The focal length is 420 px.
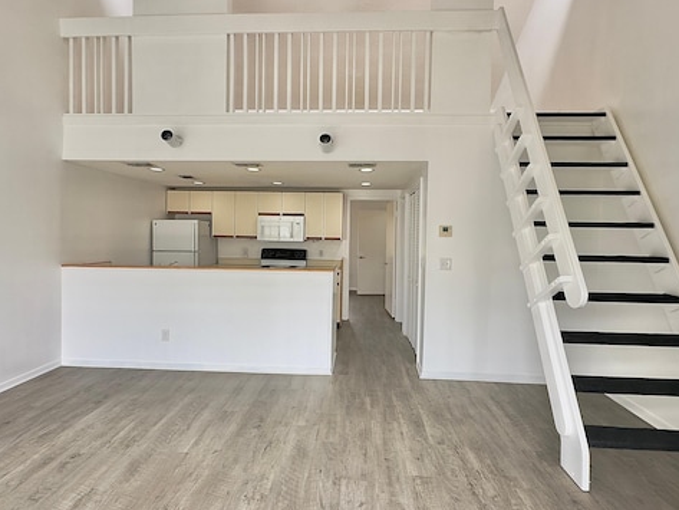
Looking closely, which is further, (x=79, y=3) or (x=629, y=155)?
(x=79, y=3)

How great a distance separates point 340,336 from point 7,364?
352 centimetres

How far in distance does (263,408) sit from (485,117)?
3071 millimetres

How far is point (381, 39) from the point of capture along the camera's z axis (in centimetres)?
368

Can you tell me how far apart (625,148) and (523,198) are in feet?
3.73

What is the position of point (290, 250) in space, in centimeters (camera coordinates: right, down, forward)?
(-79, -8, 690)

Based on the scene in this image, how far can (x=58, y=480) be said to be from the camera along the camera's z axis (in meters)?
2.26

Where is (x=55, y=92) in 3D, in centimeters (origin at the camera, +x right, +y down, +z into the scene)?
(-265, -152, 389)

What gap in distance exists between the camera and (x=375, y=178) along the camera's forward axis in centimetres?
524

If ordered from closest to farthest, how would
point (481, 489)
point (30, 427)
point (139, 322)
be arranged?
point (481, 489), point (30, 427), point (139, 322)

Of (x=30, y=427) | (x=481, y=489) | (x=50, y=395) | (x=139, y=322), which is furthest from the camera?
(x=139, y=322)

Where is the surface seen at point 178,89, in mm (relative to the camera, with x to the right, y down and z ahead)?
(-1497, -1541, 3891)

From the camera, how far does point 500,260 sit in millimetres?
3811

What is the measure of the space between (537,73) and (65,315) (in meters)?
6.09

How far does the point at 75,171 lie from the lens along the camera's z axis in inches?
166

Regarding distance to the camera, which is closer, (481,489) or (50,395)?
(481,489)

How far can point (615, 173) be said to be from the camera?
11.3 ft

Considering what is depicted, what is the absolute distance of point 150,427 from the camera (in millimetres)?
2888

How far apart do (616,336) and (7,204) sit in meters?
4.62

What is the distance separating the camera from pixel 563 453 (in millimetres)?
2467

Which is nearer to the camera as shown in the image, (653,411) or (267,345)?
(653,411)

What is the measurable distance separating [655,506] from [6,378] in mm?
4518

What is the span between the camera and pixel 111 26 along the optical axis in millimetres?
3902
